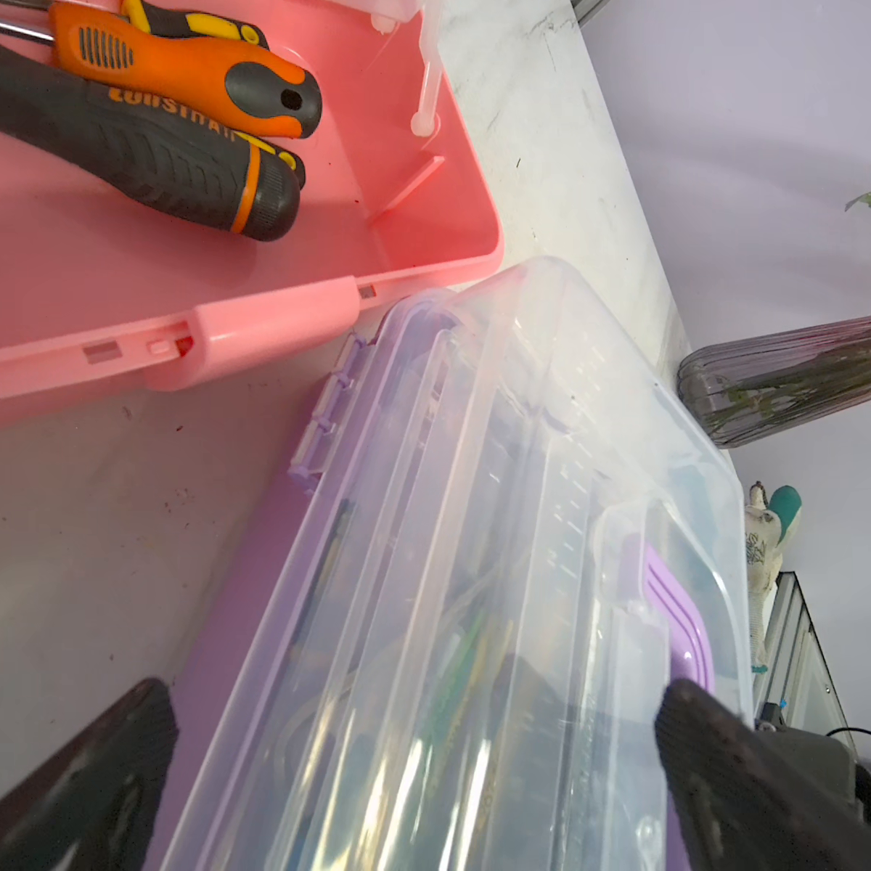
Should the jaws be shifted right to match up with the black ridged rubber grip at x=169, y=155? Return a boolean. False
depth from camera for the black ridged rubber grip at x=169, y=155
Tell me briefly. Roughly 16.5 centimeters.
